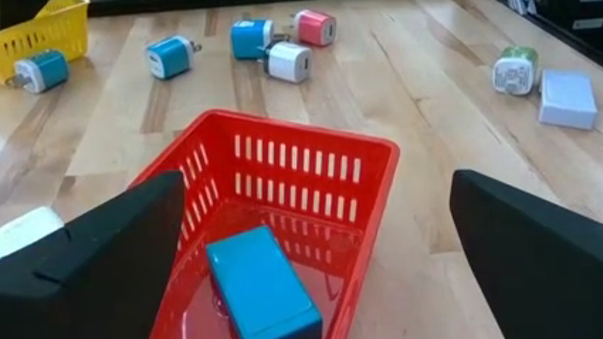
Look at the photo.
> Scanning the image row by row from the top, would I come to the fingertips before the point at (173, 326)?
Yes.
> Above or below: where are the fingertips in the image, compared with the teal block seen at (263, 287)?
Above.
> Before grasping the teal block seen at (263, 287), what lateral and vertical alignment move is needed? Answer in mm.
17 left, 93 down
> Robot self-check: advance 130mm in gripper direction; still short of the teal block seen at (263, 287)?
No.
